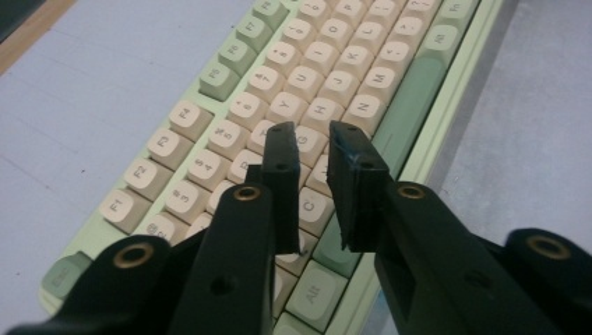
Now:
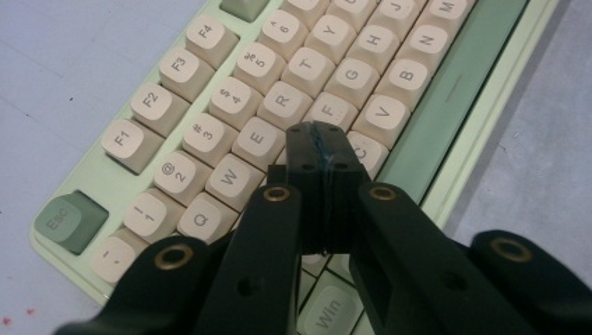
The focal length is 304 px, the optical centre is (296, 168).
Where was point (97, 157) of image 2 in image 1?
[96, 222]
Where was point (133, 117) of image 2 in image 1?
[127, 187]
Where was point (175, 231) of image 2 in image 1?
hidden
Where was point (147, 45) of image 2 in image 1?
[146, 121]
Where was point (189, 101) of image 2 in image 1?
[172, 169]
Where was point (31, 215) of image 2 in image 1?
[43, 275]
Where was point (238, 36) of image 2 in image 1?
[212, 114]
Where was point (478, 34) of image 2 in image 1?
[405, 99]
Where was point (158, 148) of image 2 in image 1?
[146, 211]
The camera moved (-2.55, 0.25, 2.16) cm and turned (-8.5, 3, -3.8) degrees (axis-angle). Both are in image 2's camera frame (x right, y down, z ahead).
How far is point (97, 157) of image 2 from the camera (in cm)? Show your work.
In image 1: (96, 222)
Lens distortion: small
Without the rotation = (96, 222) rotated by (8.5, -3, 3.8) degrees = (73, 163)
Disparity in x = 73 − 97 = -24 px
Pixels from centre = 73 − 296 = -223 px
Depth = (focal length × move right − pixels from centre × move ahead) / disparity = (304 × (-2.55) − (-223) × 2.16) / (-24) = (-775.2 − (-481.68)) / (-24) = -293.52 / (-24) = 12.2 cm
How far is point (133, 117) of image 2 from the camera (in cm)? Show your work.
In image 1: (127, 187)
Lens distortion: small
Without the rotation = (127, 187) rotated by (8.5, -3, 3.8) degrees = (105, 129)
Disparity in x = 105 − 133 = -28 px
Pixels from centre = 105 − 296 = -191 px
Depth = (focal length × move right − pixels from centre × move ahead) / disparity = (304 × (-2.55) − (-191) × 2.16) / (-28) = (-775.2 − (-412.56)) / (-28) = -362.64 / (-28) = 13.0 cm
